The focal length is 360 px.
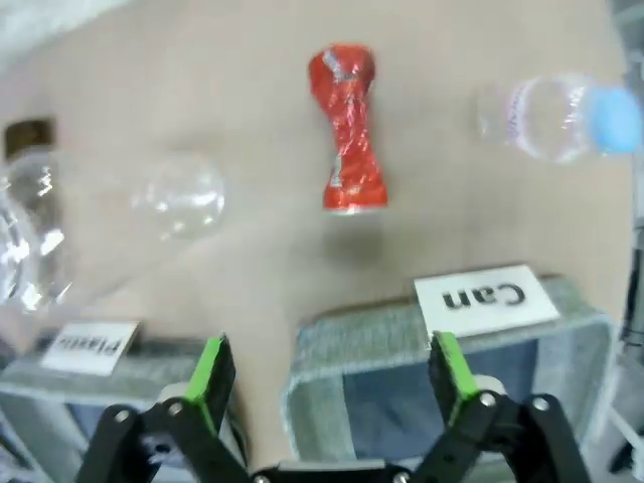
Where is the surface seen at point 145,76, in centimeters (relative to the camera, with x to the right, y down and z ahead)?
(-17.0, -16.5, 29.4)

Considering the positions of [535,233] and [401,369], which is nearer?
[535,233]

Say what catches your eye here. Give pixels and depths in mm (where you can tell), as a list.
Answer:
- Can basket [443,325]
- small blue-capped bottle [553,117]: 158 mm
- red can [347,131]: 250 mm

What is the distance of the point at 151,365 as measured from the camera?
0.990ft

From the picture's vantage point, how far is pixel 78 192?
324 millimetres

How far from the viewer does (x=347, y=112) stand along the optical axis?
0.807 feet

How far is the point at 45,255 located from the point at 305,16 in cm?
38.2

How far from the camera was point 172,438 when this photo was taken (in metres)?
0.079

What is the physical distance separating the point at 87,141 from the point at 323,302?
0.293 m

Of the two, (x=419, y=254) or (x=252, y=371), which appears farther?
(x=252, y=371)

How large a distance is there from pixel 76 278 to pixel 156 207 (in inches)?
5.59

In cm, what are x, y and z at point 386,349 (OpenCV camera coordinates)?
(4.6, 7.2, 25.2)

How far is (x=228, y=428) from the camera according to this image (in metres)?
0.326

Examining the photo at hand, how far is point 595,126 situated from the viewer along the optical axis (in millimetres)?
127

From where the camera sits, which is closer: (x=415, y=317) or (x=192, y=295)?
(x=415, y=317)

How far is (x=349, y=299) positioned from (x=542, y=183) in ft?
0.694

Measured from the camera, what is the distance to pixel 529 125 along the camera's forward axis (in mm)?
182

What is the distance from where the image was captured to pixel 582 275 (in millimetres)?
306
